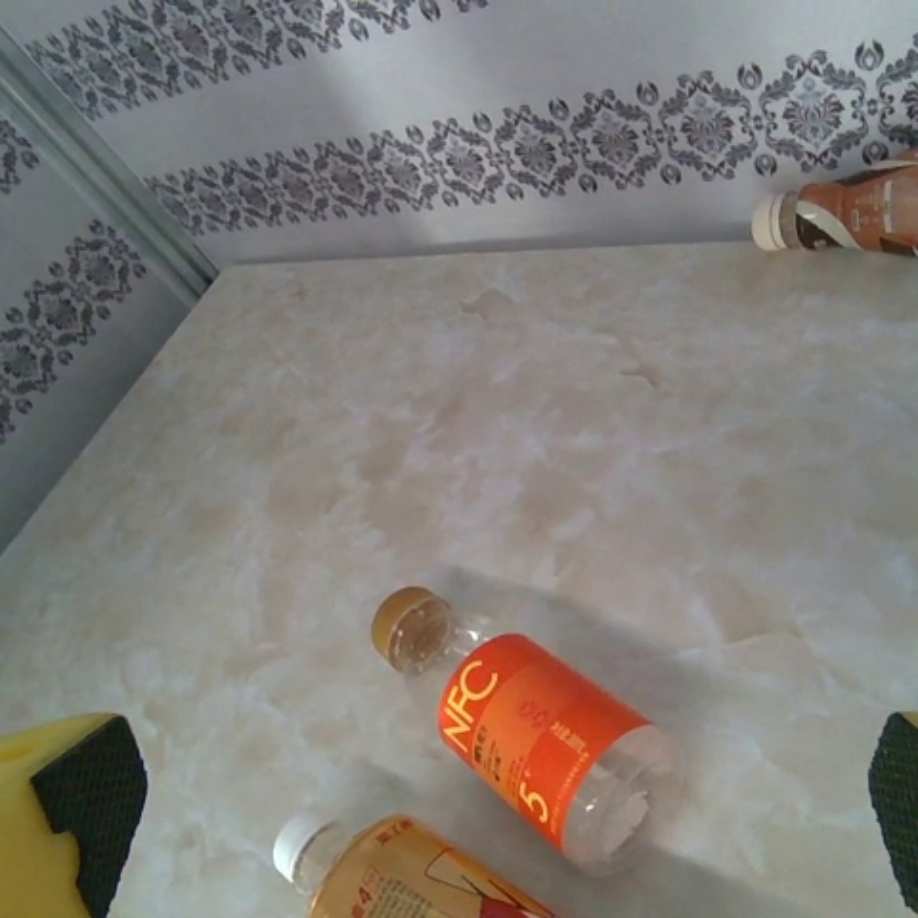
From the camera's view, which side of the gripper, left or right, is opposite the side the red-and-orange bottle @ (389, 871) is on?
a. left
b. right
b
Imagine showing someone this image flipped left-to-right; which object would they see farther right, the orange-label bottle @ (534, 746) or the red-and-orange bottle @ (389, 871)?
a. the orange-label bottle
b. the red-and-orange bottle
b
